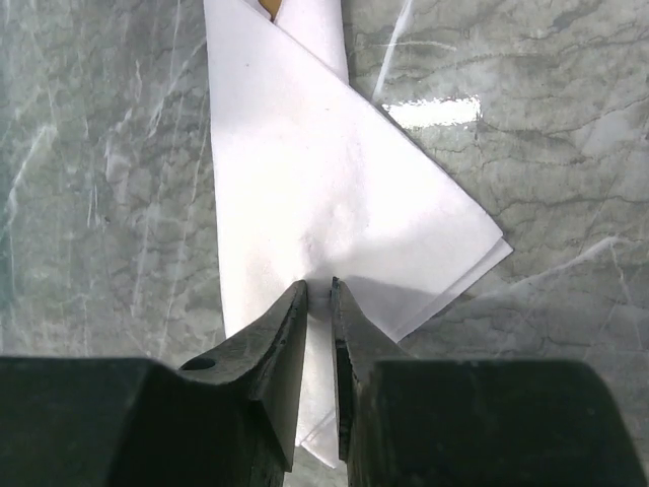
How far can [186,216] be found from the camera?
0.20 meters

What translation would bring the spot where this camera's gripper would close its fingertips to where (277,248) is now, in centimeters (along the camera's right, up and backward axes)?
(-1.7, 1.6, -0.9)

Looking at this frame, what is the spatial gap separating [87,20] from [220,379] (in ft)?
0.76

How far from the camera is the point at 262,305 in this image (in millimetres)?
167

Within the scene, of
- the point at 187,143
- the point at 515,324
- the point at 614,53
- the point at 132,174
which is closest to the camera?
the point at 614,53

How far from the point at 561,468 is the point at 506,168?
106 mm

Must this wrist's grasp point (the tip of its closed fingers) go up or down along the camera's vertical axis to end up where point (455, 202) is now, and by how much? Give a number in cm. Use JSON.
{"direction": "up", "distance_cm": 3.1}

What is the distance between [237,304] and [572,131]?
0.14m

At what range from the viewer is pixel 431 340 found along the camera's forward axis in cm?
14.4

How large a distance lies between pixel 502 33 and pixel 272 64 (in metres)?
0.08

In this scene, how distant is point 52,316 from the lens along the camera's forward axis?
11.74 inches

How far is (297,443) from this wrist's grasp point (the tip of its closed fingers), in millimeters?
77

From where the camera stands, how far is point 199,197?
192 mm

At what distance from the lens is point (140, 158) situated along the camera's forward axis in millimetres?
209

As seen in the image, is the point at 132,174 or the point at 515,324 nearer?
the point at 515,324

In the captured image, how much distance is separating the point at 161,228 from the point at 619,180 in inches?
7.80

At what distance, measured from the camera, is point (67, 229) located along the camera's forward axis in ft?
0.86

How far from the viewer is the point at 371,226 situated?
5.55 inches

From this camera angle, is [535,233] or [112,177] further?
[112,177]

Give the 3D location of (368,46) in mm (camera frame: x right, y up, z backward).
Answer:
(12, 67, -135)

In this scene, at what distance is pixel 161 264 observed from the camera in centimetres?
21.7

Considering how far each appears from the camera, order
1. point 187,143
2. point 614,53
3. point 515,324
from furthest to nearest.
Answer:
point 187,143 → point 515,324 → point 614,53

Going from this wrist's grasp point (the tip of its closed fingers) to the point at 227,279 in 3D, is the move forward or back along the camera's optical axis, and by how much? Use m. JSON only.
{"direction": "forward", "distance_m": 0.024}

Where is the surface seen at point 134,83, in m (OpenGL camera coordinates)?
(-0.101, 0.080, -0.200)

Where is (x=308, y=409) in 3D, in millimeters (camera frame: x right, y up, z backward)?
(-10, -68, -161)

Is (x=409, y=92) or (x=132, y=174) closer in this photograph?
(x=409, y=92)

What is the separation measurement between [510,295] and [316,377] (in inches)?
3.13
